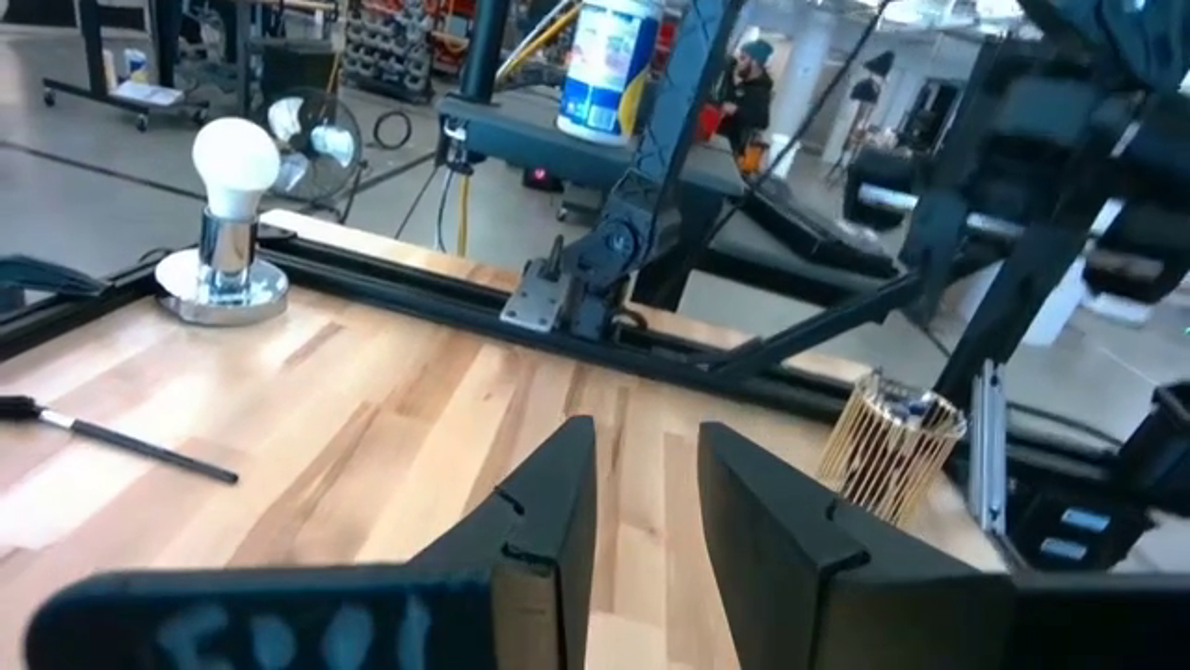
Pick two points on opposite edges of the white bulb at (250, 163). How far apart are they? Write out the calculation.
Physical size ~ 5.6 cm
Opposite edges: (203, 179), (277, 155)
Apparent size = sqrt((277 - 203)**2 + (179 - 155)**2) = 78 px
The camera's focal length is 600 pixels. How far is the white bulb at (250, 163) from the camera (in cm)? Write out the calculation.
Depth = focal length * physical size / apparent size = 600 * 5.6 / 78 = 43.1 cm
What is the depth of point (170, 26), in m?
3.435
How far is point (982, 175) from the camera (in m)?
0.369
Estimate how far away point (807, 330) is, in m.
0.548
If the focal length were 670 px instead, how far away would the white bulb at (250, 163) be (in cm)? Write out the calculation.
Depth = focal length * physical size / apparent size = 670 * 5.6 / 78 = 48.1 cm
